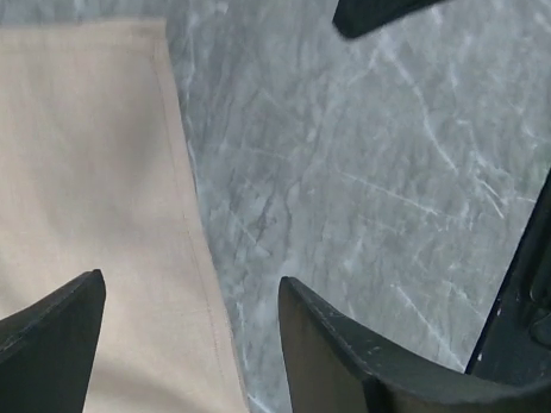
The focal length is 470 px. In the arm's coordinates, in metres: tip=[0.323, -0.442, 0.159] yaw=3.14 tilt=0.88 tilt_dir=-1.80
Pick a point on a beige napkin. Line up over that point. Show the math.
Beige napkin: at (7, 162)
Spot straight below the gripper: (141, 252)
Gap right in the image: about -0.075 m
Gap up in the image: about 0.051 m
Image right, in the arm's axes = (cos(yaw), sin(yaw)) = (cos(3.14), sin(3.14)) = (-1.000, 0.002)
Image up, in the arm's axes = (-sin(yaw), cos(yaw)) = (-0.002, -1.000)
Move = gap right * image right + gap up * image up = -0.075 * (-1.000, 0.002) + 0.051 * (-0.002, -1.000) = (0.075, -0.051) m
Target = tip + move = (0.323, -0.442) + (0.075, -0.051) = (0.398, -0.493) m
Distance to move = sqrt(0.075^2 + (-0.051)^2) = 0.091 m
Already lined up (within 0.02 m)? 0.091 >= 0.02, so no
